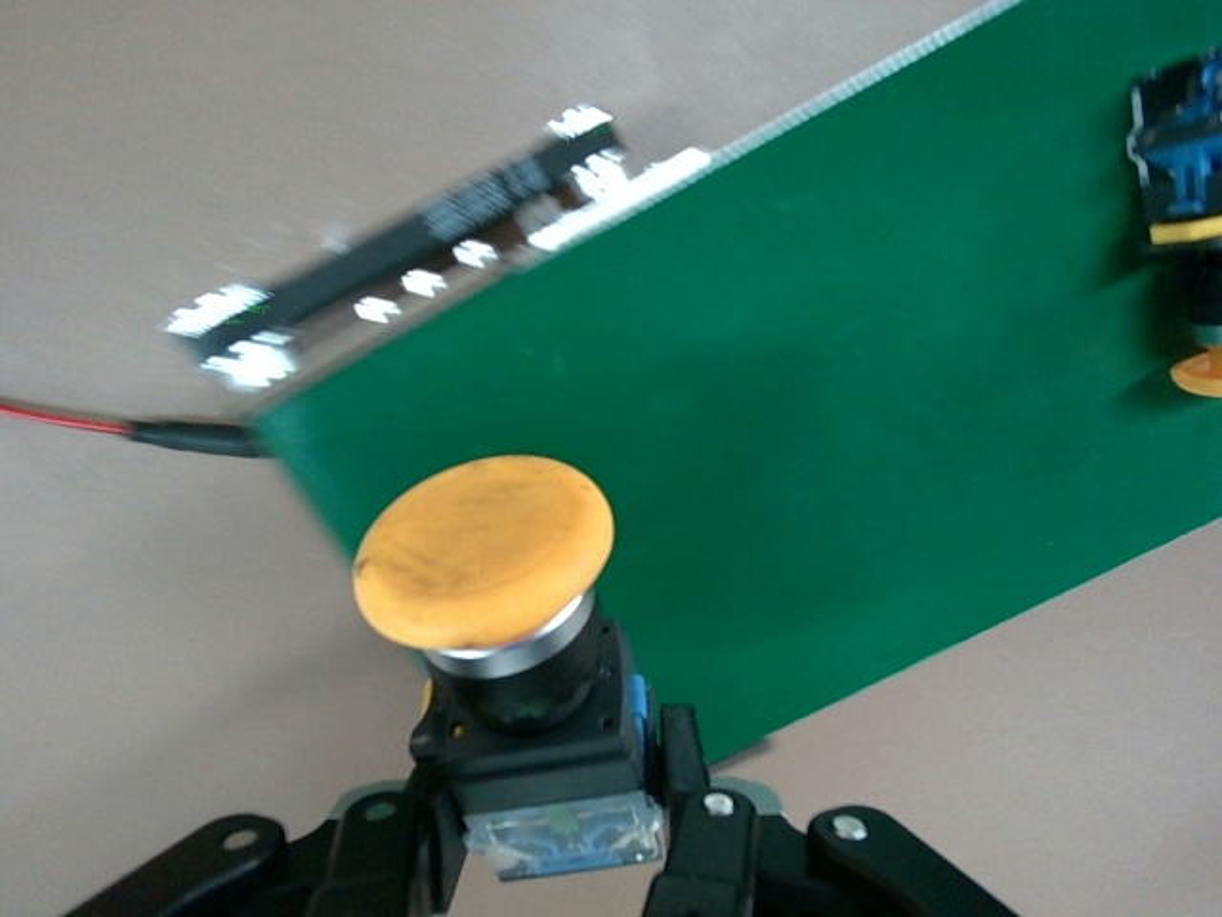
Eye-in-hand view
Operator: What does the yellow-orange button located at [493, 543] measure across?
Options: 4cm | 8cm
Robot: 4cm
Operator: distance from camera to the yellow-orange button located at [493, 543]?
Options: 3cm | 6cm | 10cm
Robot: 10cm
